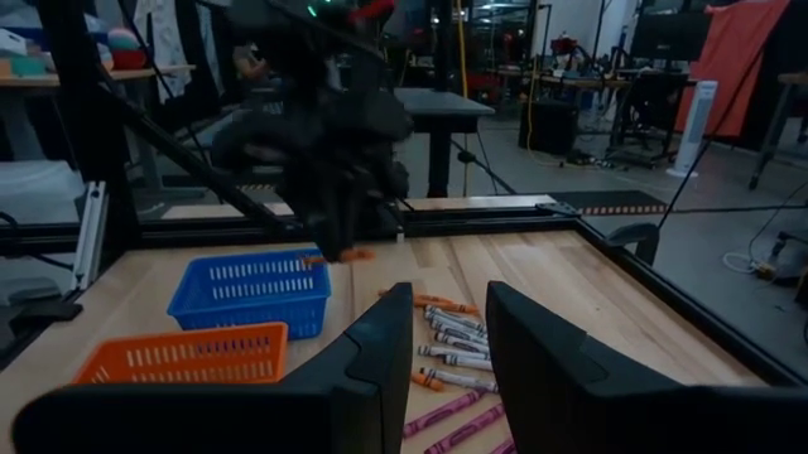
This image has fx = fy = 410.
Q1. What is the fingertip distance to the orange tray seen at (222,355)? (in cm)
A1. Right now, the orange tray seen at (222,355) is 32.4 cm from the gripper tips.

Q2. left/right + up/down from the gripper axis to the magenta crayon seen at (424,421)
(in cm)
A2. Aligning the claw with the magenta crayon seen at (424,421) in the gripper frame takes 0.3 cm right and 21.5 cm down.

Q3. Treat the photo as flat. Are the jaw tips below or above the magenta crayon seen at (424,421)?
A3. The jaw tips appear above the magenta crayon seen at (424,421) in the photo.

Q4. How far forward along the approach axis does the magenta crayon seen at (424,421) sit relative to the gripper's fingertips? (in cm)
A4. The forward distance from the fingertips along the approach axis to the magenta crayon seen at (424,421) is 16.7 cm.

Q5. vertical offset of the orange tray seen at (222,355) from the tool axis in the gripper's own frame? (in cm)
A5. The gripper's vertical error to the orange tray seen at (222,355), expressed in its own frame, is 17.8 cm down.

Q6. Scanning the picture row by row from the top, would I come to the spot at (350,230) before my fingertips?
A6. Yes.

